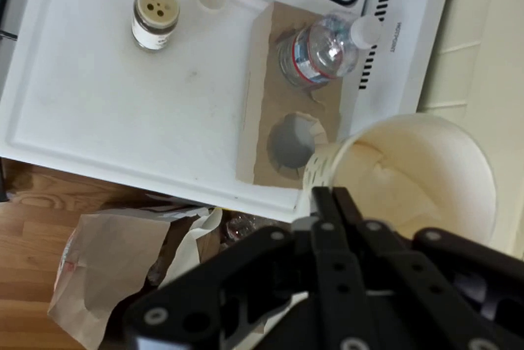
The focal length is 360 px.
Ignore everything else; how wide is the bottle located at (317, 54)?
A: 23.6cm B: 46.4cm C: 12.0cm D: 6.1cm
D
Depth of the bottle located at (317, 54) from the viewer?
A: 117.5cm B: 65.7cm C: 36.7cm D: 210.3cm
C
